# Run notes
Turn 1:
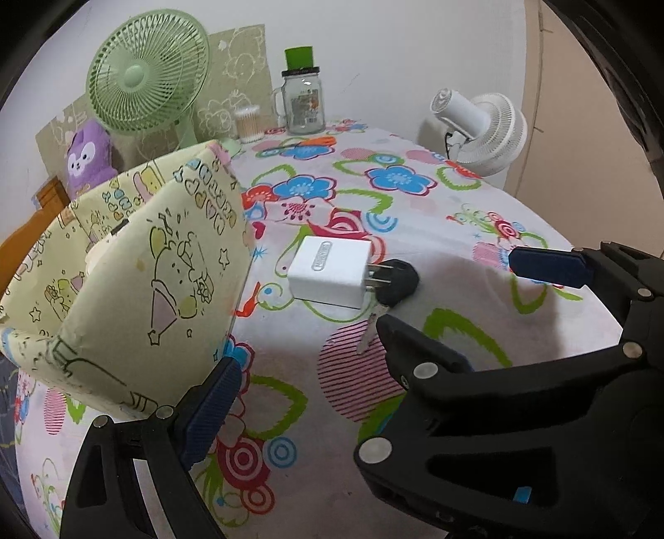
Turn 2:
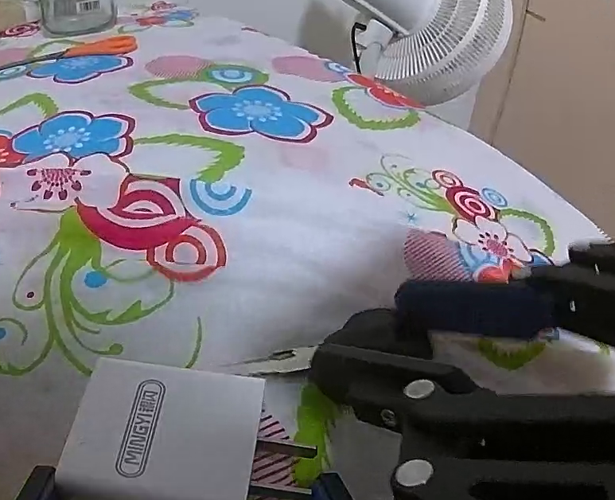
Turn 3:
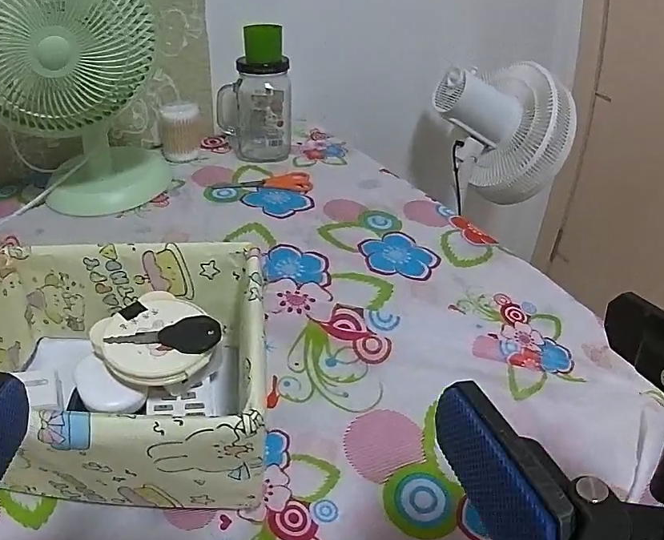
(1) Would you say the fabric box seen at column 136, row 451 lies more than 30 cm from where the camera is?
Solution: No.
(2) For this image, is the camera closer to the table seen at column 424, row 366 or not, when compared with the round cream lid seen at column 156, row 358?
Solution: No.
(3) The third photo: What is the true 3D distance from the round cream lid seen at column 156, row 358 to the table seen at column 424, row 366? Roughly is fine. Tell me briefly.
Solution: Roughly 21 cm in a straight line.
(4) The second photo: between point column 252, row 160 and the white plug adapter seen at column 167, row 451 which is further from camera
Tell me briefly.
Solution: Point column 252, row 160 is more distant.
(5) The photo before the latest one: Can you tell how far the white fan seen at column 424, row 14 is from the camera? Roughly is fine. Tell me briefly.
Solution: It's about 66 cm away.
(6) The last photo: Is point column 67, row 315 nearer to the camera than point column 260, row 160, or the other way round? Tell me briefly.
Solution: Going with point column 67, row 315.
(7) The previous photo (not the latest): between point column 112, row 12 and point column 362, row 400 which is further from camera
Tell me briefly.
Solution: point column 112, row 12
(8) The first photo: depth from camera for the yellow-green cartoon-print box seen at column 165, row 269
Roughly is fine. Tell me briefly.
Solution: Looks like 9 cm.
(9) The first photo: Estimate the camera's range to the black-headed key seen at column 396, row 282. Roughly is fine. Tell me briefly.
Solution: Somewhere near 16 cm.
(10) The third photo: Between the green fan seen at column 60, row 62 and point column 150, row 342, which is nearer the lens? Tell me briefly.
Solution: Point column 150, row 342 is the nearer one.
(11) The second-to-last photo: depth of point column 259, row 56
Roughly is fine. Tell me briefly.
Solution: About 38 cm from the camera.
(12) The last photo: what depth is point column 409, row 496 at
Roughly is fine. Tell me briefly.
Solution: It's roughly 29 cm from the lens.
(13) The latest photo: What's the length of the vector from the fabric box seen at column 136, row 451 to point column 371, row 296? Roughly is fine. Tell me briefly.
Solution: 28 cm
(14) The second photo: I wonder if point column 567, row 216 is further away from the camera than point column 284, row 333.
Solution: Yes.
